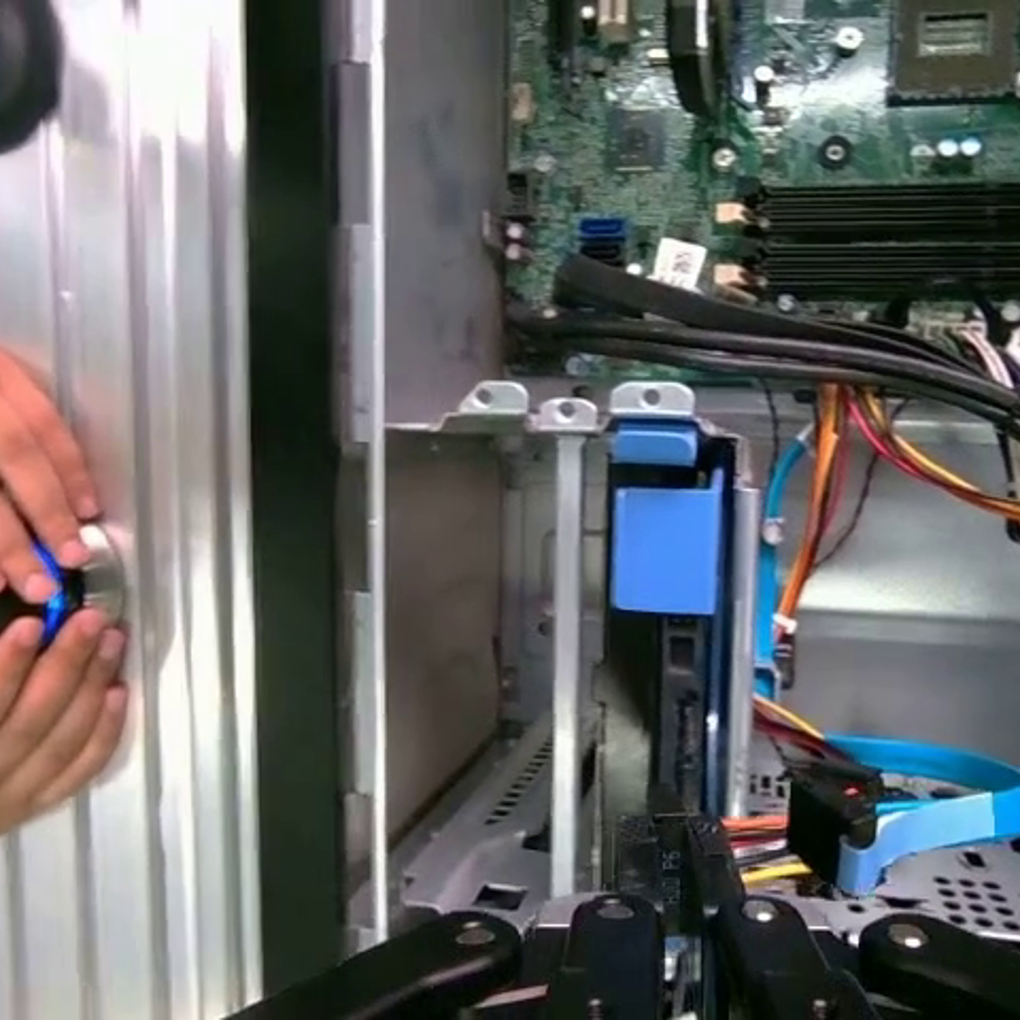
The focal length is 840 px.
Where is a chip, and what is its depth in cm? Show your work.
Pixel: (957, 47)
Edges: (893, 51), (1018, 51)
Apparent size = 1018 - 893 = 125 px
Real size ≈ 4.1 cm
Distance = focal length * real size / apparent size = 840 * 4.1 / 125 = 27.6 cm
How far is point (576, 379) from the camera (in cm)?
32.0
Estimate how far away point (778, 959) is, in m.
0.10
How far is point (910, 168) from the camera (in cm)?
29.1
